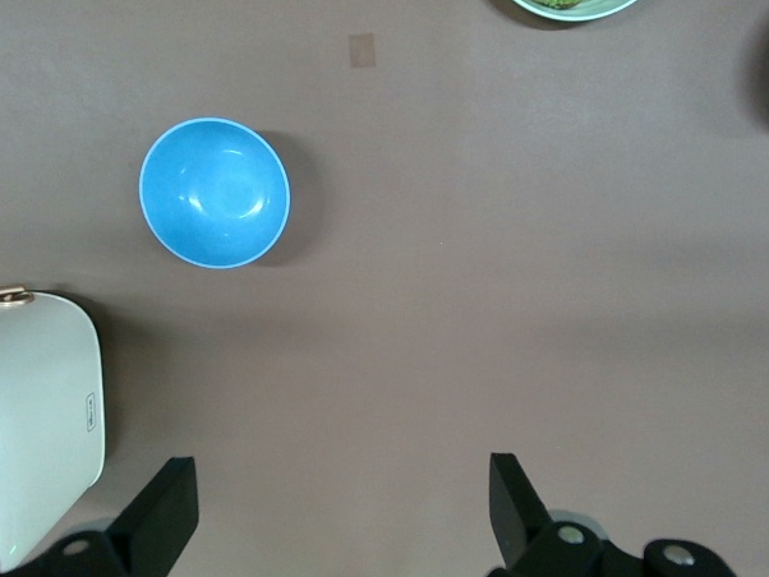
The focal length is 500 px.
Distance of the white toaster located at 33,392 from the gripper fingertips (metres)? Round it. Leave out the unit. 0.39
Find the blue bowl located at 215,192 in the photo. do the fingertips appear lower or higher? lower
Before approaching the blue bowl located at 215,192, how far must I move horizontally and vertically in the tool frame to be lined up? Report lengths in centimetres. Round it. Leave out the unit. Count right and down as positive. -15, -12
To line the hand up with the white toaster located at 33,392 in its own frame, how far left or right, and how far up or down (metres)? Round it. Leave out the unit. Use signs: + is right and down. -0.29, 0.06
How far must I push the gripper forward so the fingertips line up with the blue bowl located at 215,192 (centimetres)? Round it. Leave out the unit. 33
